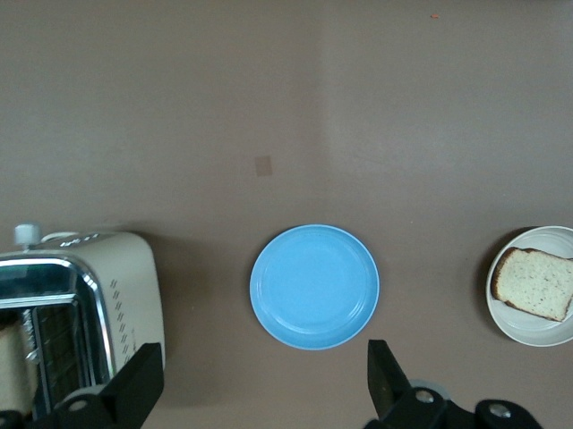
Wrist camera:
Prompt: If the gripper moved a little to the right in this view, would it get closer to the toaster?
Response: No

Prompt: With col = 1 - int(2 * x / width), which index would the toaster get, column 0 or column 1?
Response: Column 1

